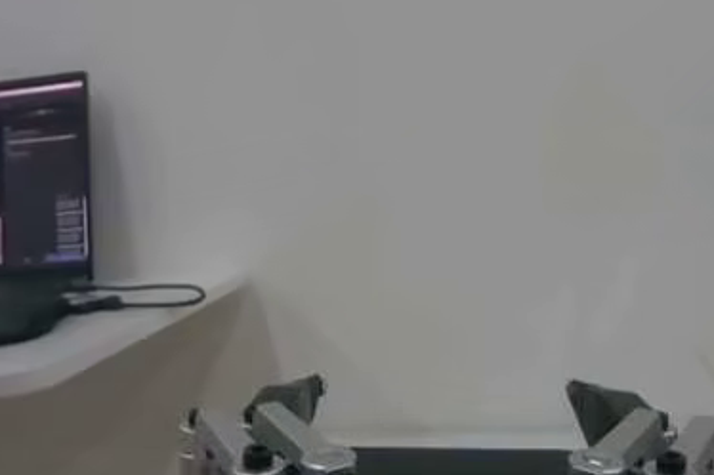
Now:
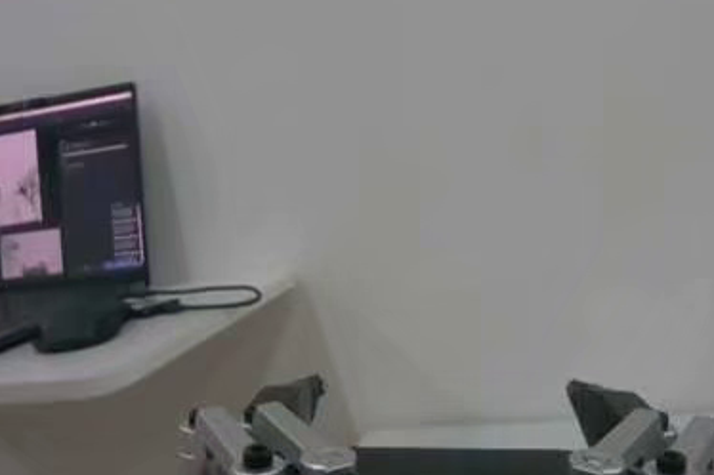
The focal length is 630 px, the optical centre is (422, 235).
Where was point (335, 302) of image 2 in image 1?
[283, 305]
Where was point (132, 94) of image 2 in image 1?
[83, 83]
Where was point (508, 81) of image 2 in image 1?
[465, 93]
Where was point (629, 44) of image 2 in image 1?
[584, 64]
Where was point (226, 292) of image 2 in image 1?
[169, 291]
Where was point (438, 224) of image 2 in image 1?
[390, 231]
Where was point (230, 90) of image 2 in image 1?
[185, 86]
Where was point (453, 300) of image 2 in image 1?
[402, 308]
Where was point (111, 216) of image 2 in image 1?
[56, 208]
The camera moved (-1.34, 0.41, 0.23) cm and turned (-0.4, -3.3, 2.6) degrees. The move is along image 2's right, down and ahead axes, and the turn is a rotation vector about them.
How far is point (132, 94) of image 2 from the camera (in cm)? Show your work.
Match in image 1: (83, 83)
Lens distortion: small
Corrected for the turn = (83, 83) rotated by (0.4, 3.3, -2.6) degrees = (122, 97)
Disparity in x = 122 - 132 = -10 px
Pixels from centre = 122 - 422 = -300 px
Depth = (focal length · move right - pixels from centre · move ahead) / disparity = (630 · (-1.34) - (-300) · 0.23) / (-10) = (-844.2 - (-69)) / (-10) = -775.2 / (-10) = 77.5 cm
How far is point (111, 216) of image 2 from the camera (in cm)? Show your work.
Match in image 1: (56, 208)
Lens distortion: small
Corrected for the turn = (56, 208) rotated by (0.4, 3.3, -2.6) degrees = (102, 220)
Disparity in x = 102 - 111 = -9 px, too small to triangulate
Depth by eye ≈ 77.5 cm
